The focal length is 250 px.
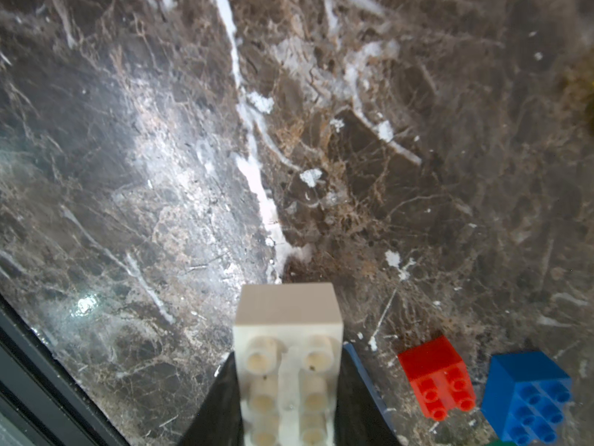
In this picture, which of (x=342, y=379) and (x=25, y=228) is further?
(x=25, y=228)

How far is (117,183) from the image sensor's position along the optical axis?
0.122m

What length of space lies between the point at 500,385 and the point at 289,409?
16.0 cm

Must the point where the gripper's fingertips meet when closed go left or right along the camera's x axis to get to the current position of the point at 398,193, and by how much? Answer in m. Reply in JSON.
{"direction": "right", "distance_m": 0.054}

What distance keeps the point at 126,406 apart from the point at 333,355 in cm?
18.2

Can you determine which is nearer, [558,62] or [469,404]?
[558,62]

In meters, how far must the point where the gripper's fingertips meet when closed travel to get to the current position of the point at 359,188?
0.082

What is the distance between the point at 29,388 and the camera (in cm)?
16.0

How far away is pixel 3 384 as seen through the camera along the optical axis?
160mm

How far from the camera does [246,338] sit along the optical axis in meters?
0.072

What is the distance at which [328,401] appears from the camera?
0.261ft

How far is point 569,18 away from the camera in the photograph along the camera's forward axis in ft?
0.355

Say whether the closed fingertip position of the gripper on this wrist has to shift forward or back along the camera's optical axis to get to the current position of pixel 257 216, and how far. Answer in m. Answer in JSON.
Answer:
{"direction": "forward", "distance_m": 0.035}

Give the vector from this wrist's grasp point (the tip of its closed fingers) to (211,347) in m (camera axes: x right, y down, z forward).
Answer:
(-0.052, 0.023, 0.061)

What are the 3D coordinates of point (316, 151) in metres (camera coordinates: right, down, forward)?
(0.009, -0.032, 0.121)

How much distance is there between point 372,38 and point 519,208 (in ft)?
0.364

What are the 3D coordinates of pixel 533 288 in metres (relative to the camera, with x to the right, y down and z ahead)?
(0.139, 0.036, 0.151)

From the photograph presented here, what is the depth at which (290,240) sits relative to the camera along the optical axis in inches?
5.31

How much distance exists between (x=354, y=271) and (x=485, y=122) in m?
0.092

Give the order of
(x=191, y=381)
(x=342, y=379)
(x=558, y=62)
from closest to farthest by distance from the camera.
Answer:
(x=342, y=379) < (x=558, y=62) < (x=191, y=381)

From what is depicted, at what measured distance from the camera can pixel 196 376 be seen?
0.164 m

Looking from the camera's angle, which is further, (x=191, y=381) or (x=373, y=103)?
(x=191, y=381)

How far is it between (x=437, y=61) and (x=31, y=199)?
20.5 centimetres

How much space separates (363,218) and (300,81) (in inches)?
2.72

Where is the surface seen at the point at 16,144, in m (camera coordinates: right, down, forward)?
(-0.134, -0.035, 0.114)

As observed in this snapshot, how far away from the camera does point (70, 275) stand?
5.39 inches

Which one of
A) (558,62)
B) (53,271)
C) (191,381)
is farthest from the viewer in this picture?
(191,381)
